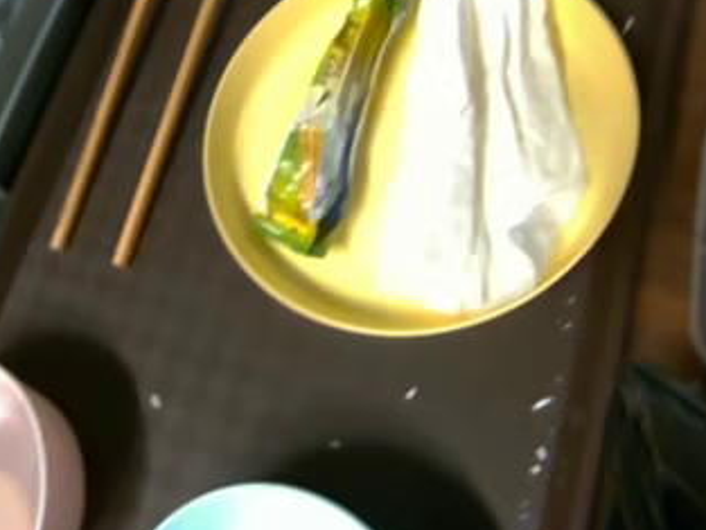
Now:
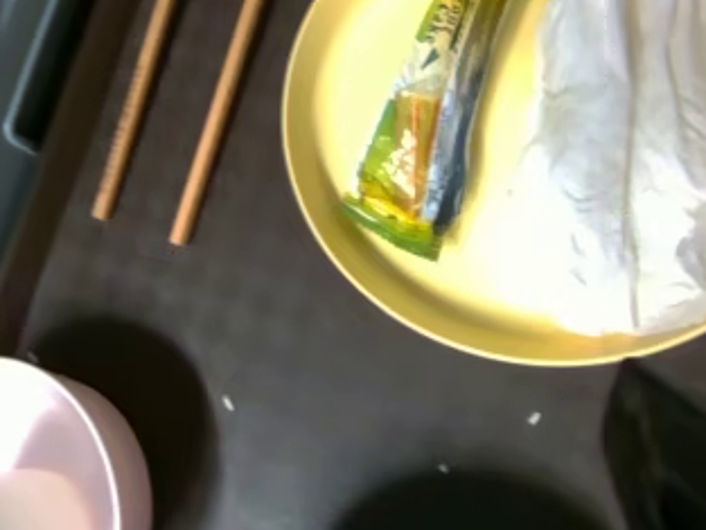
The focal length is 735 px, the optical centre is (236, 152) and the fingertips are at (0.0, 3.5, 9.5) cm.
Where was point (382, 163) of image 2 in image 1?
[286, 185]
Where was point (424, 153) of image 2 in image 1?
[317, 172]
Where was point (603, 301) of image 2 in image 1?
[457, 279]
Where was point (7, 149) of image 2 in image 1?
out of view
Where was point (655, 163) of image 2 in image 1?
[499, 168]
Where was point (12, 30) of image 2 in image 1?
out of view
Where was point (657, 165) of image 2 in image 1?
[501, 170]
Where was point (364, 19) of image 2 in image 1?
[275, 70]
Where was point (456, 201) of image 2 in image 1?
[342, 209]
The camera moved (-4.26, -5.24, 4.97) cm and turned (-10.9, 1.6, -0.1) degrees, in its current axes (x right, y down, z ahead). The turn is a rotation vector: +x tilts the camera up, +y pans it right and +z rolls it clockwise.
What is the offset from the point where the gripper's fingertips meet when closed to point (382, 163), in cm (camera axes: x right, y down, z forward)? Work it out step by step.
Match in image 1: (286, 185)
Lens distortion: small
With the camera's turn undone = (286, 185) rotated by (10.9, -1.6, 0.1) degrees = (266, 45)
Disparity in y = 45 - 163 = -118 px
Pixels from centre = 45 - 152 = -107 px
Depth = (focal length · move down - pixels from centre · move ahead) / disparity = (735 · (-5.24) - (-107) · 4.97) / (-118) = (-3851.4 - (-531.79)) / (-118) = -3319.61 / (-118) = 28.1 cm
Right of the camera = (x - centre x) · depth / focal length = (382 - 236) · 28.1 / 735 = 5.6 cm
Down from the camera = (y - centre y) · depth / focal length = (163 - 152) · 28.1 / 735 = 0.4 cm
Offset = (right, down, depth) - fingertips = (5.6, 0.4, 28.1) - (0.0, 3.5, 9.5) = (5.6, -3.1, 18.6) cm
Between the fingers? no
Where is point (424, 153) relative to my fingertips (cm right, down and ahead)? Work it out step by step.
Match in image 1: (317, 172)
Lens distortion: small
With the camera's turn undone = (317, 172) rotated by (10.9, -1.6, 0.1) degrees = (297, 31)
Disparity in x = 297 - 424 = -127 px
Pixels from centre = 297 - 236 = 61 px
Depth = (focal length · move right - pixels from centre · move ahead) / disparity = (735 · (-4.26) - 61 · 4.97) / (-127) = (-3131.1 - 303.17) / (-127) = -3434.27 / (-127) = 27.0 cm
Right of the camera = (x - centre x) · depth / focal length = (424 - 236) · 27.0 / 735 = 6.9 cm
Down from the camera = (y - centre y) · depth / focal length = (153 - 152) · 27.0 / 735 = 0.0 cm
Offset = (right, down, depth) - fingertips = (6.9, 0.0, 27.0) - (0.0, 3.5, 9.5) = (6.9, -3.5, 17.5) cm
Between the fingers? no
